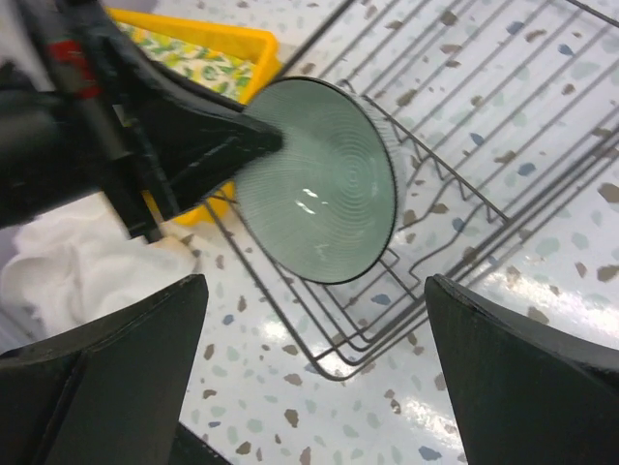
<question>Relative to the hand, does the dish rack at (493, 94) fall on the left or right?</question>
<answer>Right.</answer>
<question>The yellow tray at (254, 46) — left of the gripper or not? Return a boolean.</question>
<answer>True</answer>
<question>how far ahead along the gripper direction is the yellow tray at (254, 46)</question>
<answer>15.6 in.</answer>
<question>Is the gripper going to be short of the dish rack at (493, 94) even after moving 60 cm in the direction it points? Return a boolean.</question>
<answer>False</answer>
